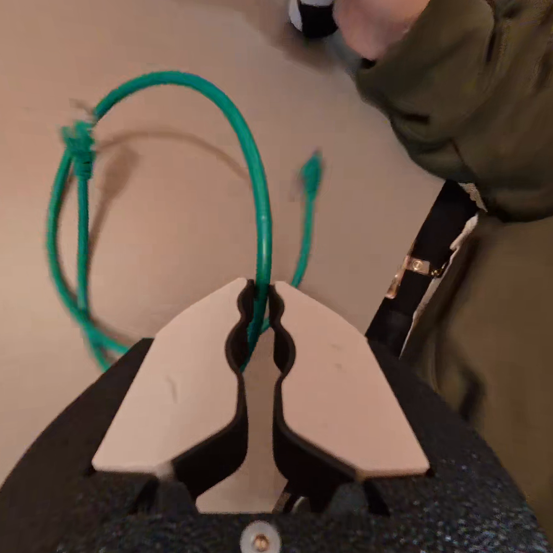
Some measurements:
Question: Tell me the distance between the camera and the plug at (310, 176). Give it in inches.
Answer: 10.8

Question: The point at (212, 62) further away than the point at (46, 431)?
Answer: Yes

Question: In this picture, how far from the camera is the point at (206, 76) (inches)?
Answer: 10.1

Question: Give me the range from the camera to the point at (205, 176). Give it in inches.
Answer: 10.0

